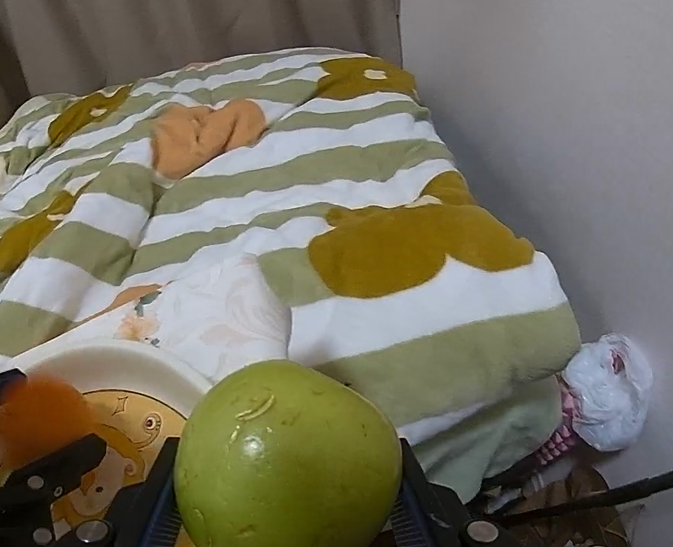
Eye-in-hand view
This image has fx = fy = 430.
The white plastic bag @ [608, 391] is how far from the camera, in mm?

473 mm

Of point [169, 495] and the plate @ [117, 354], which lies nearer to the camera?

point [169, 495]

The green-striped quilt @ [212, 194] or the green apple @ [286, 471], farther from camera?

the green-striped quilt

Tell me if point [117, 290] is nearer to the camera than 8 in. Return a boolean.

false

